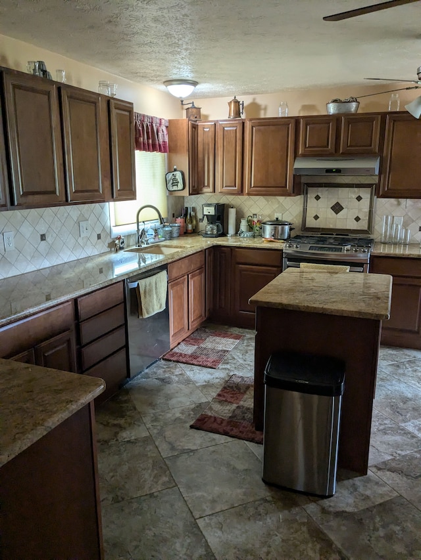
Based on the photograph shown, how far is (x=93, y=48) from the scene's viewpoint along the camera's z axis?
10.1 ft

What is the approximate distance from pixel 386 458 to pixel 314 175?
10.0 feet

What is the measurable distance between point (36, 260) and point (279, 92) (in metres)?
3.22

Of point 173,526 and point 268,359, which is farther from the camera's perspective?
point 268,359

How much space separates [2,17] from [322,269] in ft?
8.97

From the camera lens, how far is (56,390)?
1.33 m

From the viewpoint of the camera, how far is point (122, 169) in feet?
11.5

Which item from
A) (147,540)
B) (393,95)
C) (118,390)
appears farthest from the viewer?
(393,95)

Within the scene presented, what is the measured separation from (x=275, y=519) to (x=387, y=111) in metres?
3.70

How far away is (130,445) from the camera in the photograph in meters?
2.62

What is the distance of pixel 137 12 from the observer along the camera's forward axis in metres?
2.38

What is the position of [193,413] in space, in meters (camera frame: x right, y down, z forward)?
(-0.12, 0.94, 2.97)

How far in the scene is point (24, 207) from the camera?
2.55m

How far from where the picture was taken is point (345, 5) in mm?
2305

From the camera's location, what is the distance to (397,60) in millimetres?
3404

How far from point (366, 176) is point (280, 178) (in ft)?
2.97

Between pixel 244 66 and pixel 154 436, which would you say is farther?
pixel 244 66

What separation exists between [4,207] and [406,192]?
356 cm

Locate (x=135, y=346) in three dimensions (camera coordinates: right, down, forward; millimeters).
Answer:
(-597, 532, 3379)

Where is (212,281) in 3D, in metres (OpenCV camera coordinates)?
(0.03, 0.01, 4.72)

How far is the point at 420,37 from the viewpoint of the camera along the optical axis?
279 centimetres

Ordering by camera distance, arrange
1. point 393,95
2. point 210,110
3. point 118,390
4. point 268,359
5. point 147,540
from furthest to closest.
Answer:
1. point 210,110
2. point 393,95
3. point 118,390
4. point 268,359
5. point 147,540
